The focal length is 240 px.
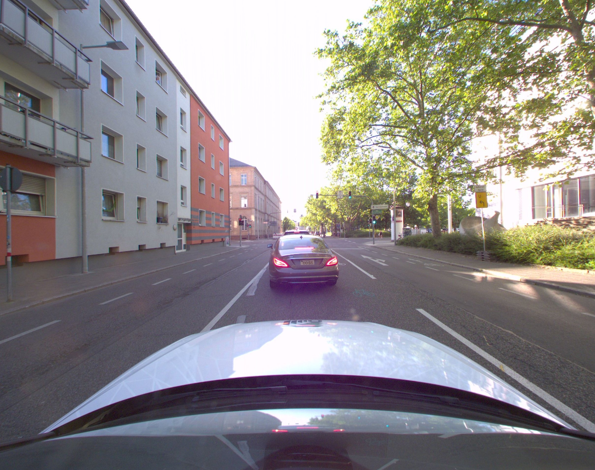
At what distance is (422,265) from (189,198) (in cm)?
1634

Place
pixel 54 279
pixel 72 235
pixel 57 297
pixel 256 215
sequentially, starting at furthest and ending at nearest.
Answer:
1. pixel 256 215
2. pixel 72 235
3. pixel 54 279
4. pixel 57 297

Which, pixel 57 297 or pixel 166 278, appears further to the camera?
pixel 166 278

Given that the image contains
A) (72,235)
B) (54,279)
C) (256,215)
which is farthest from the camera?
(256,215)

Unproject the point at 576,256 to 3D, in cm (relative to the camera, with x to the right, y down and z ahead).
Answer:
(899, 66, 763)

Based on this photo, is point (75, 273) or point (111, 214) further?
point (111, 214)

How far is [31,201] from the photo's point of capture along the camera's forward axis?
26.7ft

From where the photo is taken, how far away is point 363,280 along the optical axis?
727 centimetres

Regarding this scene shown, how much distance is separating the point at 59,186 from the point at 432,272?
13.6 m

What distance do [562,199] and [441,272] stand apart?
20757mm

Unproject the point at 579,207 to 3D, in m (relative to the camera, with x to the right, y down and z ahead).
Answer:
(22.25, -2.14, 18.59)

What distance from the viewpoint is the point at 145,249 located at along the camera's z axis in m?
13.2

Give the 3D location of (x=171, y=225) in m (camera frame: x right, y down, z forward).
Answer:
(-8.20, -0.60, 15.61)

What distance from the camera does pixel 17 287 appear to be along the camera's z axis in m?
6.92

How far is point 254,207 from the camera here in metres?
44.5

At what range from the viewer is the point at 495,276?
7912mm

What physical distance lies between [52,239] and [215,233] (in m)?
15.0

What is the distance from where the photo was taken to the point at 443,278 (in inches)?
300

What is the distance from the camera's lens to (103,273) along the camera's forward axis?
9.35 metres

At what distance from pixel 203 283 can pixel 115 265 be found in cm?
655

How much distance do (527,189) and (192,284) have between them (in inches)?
1198

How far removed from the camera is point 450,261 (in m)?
11.3

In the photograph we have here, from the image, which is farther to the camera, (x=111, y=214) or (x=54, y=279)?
(x=111, y=214)
